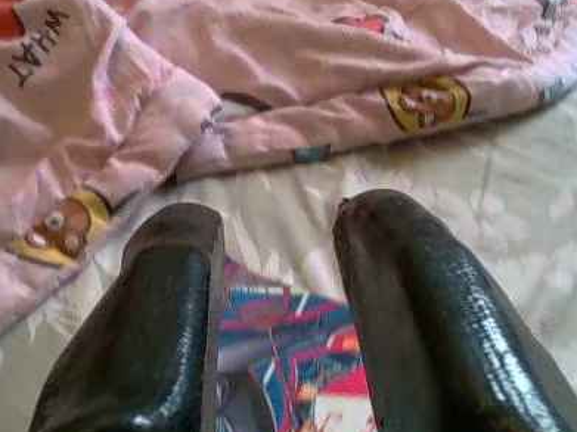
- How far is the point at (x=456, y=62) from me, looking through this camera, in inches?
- ~21.1 inches
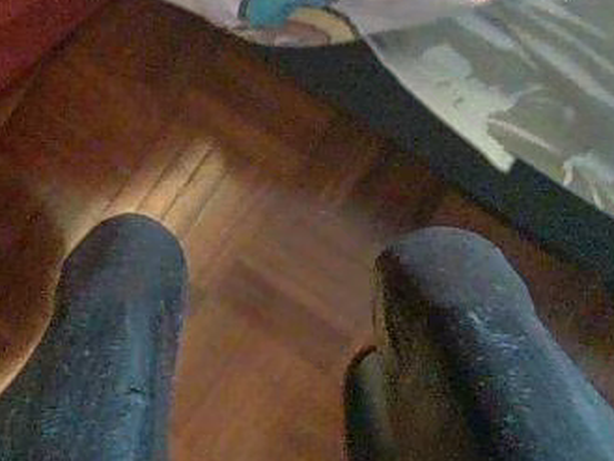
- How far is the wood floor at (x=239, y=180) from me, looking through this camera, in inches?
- ~27.4 inches
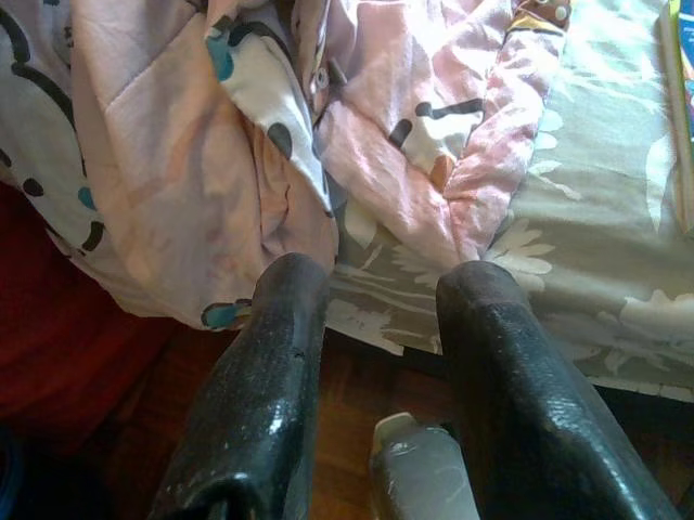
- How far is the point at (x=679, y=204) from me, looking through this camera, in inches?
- ~11.5 inches
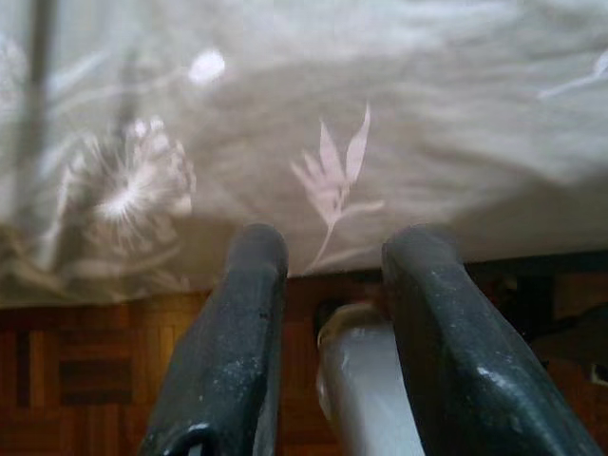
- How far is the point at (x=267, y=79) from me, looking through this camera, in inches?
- ~8.9 inches
